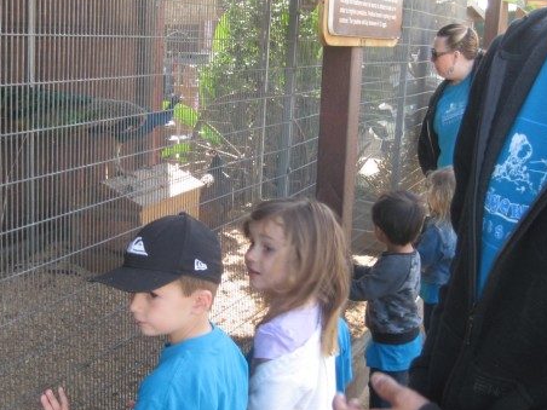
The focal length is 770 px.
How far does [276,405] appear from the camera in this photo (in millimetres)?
2187

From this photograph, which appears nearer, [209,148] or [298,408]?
[298,408]

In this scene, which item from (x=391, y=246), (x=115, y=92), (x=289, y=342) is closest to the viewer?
(x=289, y=342)

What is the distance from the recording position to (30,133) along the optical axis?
7.79ft

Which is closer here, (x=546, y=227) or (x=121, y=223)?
(x=546, y=227)

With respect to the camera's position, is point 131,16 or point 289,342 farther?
point 131,16

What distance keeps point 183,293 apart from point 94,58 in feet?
3.50

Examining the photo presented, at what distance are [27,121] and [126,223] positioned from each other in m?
0.68

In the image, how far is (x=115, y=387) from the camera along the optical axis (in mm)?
3012

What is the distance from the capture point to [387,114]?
5.43 metres

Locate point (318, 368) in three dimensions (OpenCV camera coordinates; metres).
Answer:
(0.13, 0.49, 2.29)

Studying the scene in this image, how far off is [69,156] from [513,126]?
1668 millimetres

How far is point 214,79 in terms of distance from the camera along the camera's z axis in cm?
335

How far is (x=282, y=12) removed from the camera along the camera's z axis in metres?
3.83

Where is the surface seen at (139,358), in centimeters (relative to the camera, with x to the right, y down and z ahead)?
(-55, 64, 317)

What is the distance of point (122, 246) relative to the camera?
296 centimetres

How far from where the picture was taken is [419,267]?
335 cm

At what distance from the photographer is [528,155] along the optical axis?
4.25ft

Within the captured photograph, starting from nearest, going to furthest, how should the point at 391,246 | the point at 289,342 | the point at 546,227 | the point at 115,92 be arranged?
the point at 546,227 → the point at 289,342 → the point at 115,92 → the point at 391,246

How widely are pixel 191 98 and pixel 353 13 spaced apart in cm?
93

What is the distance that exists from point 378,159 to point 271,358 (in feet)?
11.6

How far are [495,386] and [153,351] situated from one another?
222 centimetres

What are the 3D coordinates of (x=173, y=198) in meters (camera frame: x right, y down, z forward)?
(-0.41, -0.02, 3.16)
